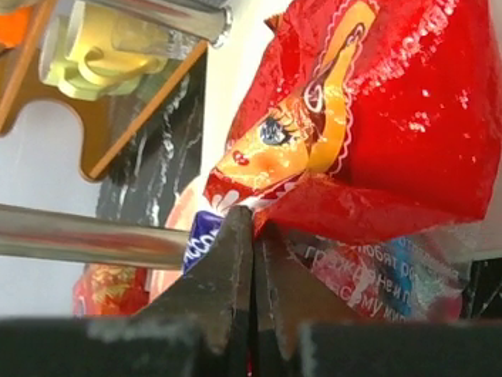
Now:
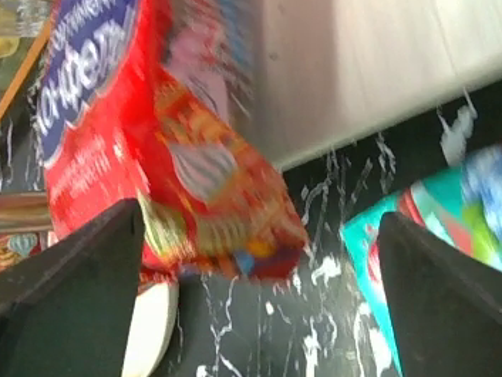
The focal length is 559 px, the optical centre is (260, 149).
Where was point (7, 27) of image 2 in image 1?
[159, 47]
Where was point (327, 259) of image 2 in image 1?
hidden
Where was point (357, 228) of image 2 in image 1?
hidden
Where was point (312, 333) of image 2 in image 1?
out of view
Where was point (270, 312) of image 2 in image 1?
out of view
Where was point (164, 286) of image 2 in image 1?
hidden
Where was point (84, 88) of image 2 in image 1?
hidden
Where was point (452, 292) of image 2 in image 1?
on the gripper
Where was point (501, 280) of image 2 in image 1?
on the gripper
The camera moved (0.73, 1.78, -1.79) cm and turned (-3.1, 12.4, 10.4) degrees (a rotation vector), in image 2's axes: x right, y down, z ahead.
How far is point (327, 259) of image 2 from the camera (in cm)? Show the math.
Match in image 1: hidden, so can't triangulate
Estimated depth ~ 30.0 cm
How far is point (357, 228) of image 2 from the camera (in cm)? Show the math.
Match in image 1: hidden, so can't triangulate
Estimated depth ~ 27.9 cm
